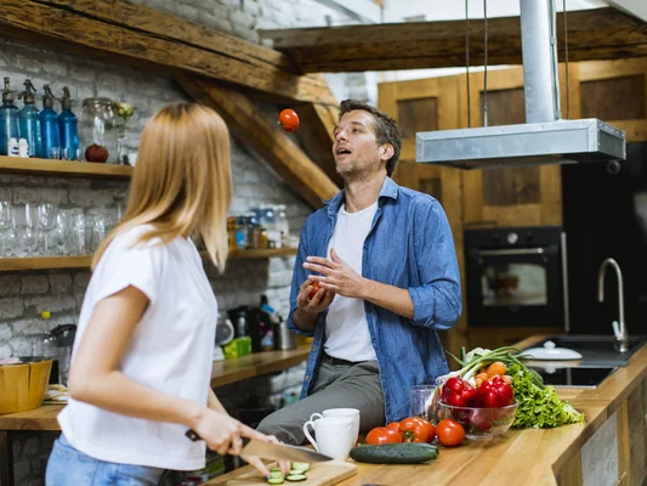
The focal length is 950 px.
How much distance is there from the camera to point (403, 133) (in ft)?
24.9

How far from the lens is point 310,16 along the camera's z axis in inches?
289

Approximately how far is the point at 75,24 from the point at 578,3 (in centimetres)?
460

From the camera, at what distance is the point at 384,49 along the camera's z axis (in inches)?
235

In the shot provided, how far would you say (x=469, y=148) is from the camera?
11.9 ft

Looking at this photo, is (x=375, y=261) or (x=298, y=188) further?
(x=298, y=188)

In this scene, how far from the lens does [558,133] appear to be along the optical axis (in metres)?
3.51

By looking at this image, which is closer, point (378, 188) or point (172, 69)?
point (378, 188)

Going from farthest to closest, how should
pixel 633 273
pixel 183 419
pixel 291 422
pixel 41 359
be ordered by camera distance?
1. pixel 633 273
2. pixel 41 359
3. pixel 291 422
4. pixel 183 419

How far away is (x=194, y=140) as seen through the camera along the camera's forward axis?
205 centimetres

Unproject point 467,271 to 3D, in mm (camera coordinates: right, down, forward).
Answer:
(1103, 218, 7245)

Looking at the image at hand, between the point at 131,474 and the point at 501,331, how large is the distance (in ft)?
17.8

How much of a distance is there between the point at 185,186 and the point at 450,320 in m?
1.52

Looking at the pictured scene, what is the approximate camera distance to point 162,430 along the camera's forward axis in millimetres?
2030

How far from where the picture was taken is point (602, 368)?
4.32m

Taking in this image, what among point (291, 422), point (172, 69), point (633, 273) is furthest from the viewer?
point (633, 273)

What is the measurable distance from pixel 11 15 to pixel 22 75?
1.71ft

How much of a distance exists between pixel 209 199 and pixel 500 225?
538cm

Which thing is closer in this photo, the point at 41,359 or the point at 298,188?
the point at 41,359

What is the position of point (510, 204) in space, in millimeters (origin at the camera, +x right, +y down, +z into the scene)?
(1415, -289, 7182)

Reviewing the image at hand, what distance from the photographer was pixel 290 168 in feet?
21.9

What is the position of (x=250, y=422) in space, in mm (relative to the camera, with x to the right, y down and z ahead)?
(-471, 1157, 6113)

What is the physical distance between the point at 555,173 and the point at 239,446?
213 inches
